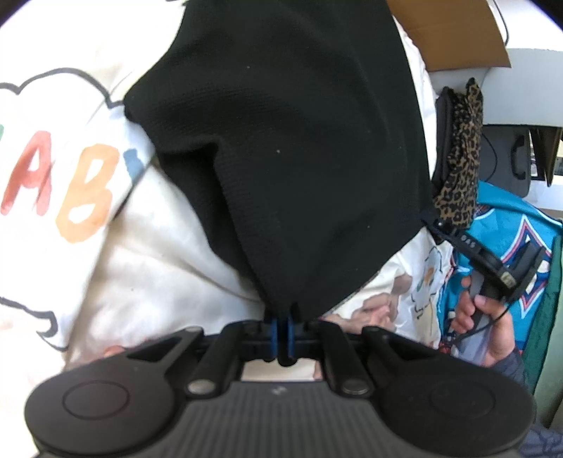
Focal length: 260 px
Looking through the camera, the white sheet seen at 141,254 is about 10 cm away.
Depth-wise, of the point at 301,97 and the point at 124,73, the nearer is the point at 124,73.
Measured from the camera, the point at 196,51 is 10 cm away.
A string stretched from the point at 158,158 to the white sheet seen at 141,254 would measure 4 cm.
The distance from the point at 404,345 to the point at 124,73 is 17 cm.
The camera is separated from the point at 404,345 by 8 cm.
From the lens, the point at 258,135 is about 13 cm away.
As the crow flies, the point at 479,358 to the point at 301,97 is 38 cm.
